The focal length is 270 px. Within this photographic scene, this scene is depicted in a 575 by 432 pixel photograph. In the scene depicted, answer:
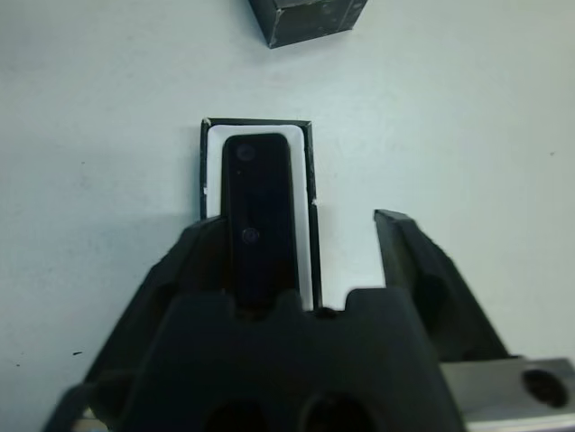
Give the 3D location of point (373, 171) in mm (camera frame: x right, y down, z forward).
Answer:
(50, -26, 157)

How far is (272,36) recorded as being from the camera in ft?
0.473

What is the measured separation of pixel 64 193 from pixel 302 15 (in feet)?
0.466

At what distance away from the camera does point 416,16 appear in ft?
0.572

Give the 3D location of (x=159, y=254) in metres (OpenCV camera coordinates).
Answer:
(-0.062, 0.019, 0.130)

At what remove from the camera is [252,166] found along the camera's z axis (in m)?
0.122

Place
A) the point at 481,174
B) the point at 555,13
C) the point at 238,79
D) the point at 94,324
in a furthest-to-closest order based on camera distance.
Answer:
the point at 555,13 → the point at 481,174 → the point at 238,79 → the point at 94,324

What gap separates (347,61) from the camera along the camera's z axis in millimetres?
161

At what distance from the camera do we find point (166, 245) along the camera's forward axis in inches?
5.17

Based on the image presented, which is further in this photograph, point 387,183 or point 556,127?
point 556,127

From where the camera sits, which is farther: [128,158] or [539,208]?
[539,208]

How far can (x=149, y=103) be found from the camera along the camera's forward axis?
138 millimetres

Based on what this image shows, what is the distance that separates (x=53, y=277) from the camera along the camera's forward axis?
0.121 metres

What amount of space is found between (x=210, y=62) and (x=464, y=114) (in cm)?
15.7

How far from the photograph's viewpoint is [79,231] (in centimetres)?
12.5

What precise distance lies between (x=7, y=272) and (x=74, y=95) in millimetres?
86

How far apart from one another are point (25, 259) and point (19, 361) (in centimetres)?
4.5

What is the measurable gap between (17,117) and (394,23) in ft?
0.689

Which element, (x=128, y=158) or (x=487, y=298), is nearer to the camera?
(x=128, y=158)

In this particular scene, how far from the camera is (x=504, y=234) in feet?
0.551

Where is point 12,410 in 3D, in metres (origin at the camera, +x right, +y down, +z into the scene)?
(-0.123, 0.086, 0.110)

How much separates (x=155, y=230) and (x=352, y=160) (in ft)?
0.363

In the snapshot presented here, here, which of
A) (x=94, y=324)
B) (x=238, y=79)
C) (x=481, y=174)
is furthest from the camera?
(x=481, y=174)
